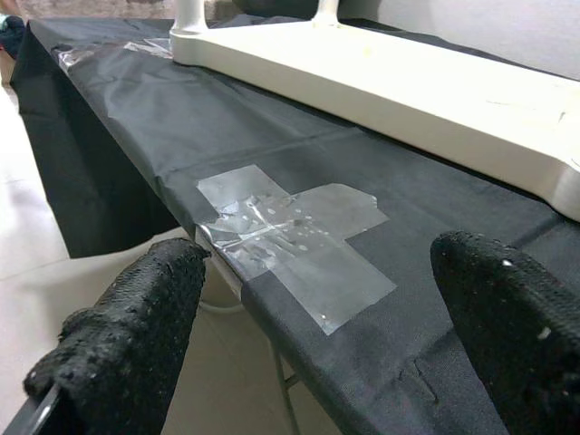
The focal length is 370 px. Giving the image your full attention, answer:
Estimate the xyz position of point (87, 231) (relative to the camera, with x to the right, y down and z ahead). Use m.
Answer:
(-0.486, 0.033, 0.863)

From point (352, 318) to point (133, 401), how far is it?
0.450 feet

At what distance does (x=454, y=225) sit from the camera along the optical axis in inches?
10.35

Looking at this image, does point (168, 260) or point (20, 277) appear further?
point (20, 277)

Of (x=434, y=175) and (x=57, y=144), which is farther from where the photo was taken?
(x=57, y=144)

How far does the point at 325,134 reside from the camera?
37.2 cm

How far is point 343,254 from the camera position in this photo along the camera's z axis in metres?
0.227

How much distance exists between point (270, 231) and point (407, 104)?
20.7 cm

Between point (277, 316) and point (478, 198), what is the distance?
205mm

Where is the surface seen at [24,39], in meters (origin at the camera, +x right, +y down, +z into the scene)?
(-0.469, -0.310, 0.640)

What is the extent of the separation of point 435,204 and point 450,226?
0.092ft

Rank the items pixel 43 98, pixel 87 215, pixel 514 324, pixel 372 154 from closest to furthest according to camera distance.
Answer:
pixel 514 324
pixel 372 154
pixel 43 98
pixel 87 215

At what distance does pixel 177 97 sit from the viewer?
0.411m

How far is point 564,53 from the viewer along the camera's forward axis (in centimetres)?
77.9

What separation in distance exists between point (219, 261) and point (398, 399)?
4.84 inches

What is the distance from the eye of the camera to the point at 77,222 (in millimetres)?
845

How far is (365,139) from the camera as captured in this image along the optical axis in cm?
37.5

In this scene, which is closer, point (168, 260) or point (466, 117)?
point (168, 260)

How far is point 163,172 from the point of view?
283mm

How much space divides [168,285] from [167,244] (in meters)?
0.016

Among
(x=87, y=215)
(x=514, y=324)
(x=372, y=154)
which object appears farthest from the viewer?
(x=87, y=215)

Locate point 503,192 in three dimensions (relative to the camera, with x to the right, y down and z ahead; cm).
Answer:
(17.7, -2.1, 31.2)

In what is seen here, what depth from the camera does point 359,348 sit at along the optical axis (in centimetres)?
17.2
